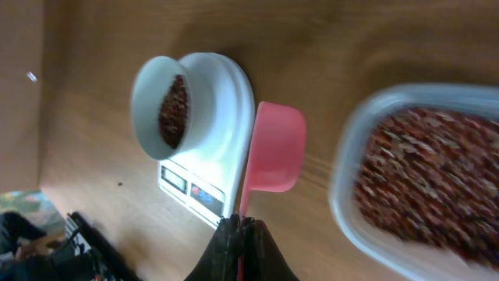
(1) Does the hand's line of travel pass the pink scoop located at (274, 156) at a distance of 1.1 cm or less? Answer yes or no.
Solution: no
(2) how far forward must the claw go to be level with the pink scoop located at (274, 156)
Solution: About 1 in.
